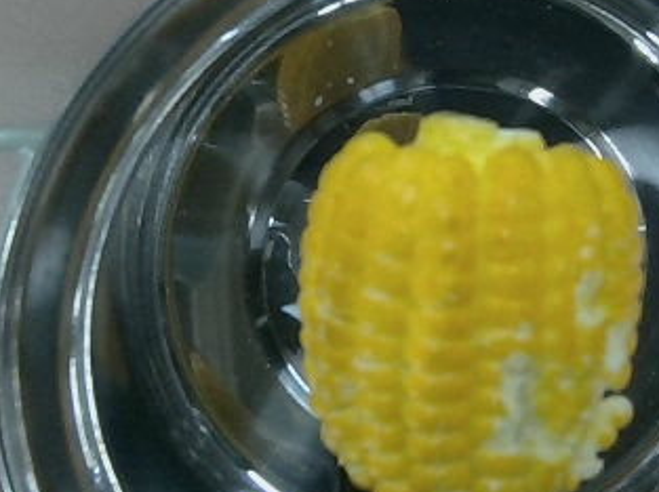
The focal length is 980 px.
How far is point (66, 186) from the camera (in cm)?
23.0
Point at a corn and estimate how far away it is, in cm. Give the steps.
Position in the image: (474, 280)
Opposite edges: (312, 394), (615, 394)
Apparent size = 615 - 312 = 303 px
Physical size ≈ 4.3 cm
Depth = focal length * physical size / apparent size = 980 * 4.3 / 303 = 13.9 cm
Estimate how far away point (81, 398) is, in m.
0.255
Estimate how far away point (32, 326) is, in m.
0.241
